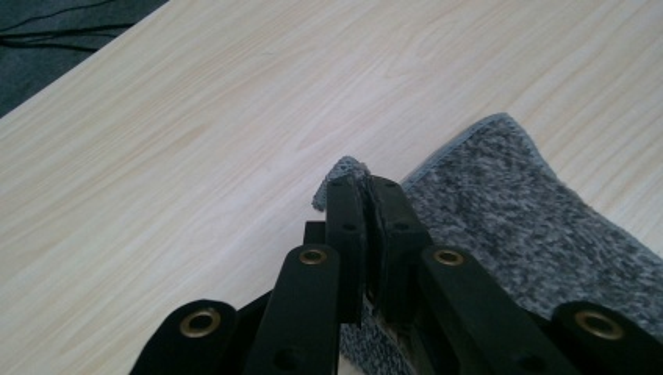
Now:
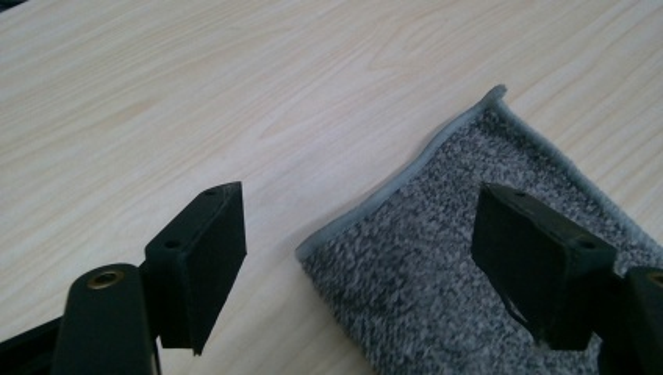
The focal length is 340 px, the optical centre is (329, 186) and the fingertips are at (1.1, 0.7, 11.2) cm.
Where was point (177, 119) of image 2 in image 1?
[227, 140]
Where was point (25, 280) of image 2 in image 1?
[128, 280]
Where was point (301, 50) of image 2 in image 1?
[325, 67]
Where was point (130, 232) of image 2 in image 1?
[201, 236]
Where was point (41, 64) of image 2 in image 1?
[115, 104]
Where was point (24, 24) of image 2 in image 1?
[97, 71]
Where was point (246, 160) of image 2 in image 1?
[287, 169]
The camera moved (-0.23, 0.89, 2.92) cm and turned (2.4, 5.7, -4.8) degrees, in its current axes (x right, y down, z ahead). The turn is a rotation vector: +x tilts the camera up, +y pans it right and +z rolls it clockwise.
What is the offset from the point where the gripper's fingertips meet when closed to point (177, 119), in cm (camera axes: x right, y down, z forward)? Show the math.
In image 1: (227, 140)
Lens distortion: small
Without the rotation = (227, 140) rotated by (-2.4, -5.7, 4.8) degrees = (193, 143)
Parallax in y = 143 - 119 = 24 px
Pixels from centre = 143 - 186 = -43 px
Depth = (focal length × move down - pixels from centre × move ahead) / parallax = (340 × 0.89 - (-43) × 2.92) / 24 = (302.6 - (-125.56)) / 24 = 428.16 / 24 = 17.8 cm
Right of the camera = (x - centre x) × depth / focal length = (177 - 329) × 17.8 / 340 = -8.0 cm
Down from the camera = (y - centre y) × depth / focal length = (119 - 186) × 17.8 / 340 = -3.5 cm
Offset = (right, down, depth) - fingertips = (-8.0, -3.5, 17.8) - (1.1, 0.7, 11.2) = (-9.1, -4.2, 6.6) cm
Is that point where the fingertips would close? no
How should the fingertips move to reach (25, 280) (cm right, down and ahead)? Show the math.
In image 1: (128, 280)
Lens distortion: small
Without the rotation = (128, 280) rotated by (-2.4, -5.7, 4.8) degrees = (68, 283)
Parallax in x = 68 - 25 = 43 px
Pixels from centre = 68 - 329 = -261 px
Depth = (focal length × move right - pixels from centre × move ahead) / parallax = (340 × (-0.23) - (-261) × 2.92) / 43 = (-78.2 - (-762.12)) / 43 = 683.92 / 43 = 15.9 cm
Right of the camera ≈ -14.4 cm
Down from the camera ≈ 4.4 cm
Offset = (right, down, depth) - fingertips = (-14.4, 4.4, 15.9) - (1.1, 0.7, 11.2) = (-15.5, 3.7, 4.7) cm
Is that point where the fingertips would close? no
